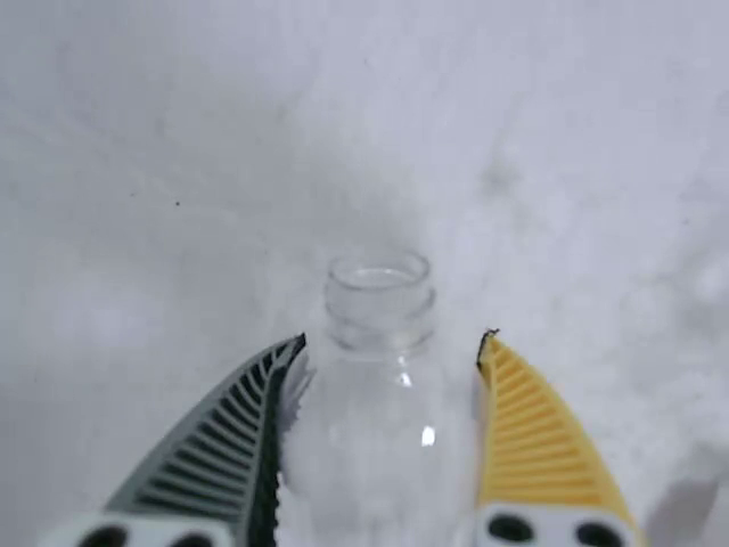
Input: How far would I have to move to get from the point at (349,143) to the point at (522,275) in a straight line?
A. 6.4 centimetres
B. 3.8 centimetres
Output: A.
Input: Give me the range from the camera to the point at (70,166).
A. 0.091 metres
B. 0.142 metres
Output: B.
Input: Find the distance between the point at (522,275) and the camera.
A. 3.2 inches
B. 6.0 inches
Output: B.
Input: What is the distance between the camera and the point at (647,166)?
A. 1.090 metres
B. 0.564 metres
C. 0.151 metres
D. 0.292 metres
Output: C.
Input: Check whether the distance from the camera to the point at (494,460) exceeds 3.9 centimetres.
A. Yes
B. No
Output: A.
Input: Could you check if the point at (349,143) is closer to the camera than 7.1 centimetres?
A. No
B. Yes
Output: A.
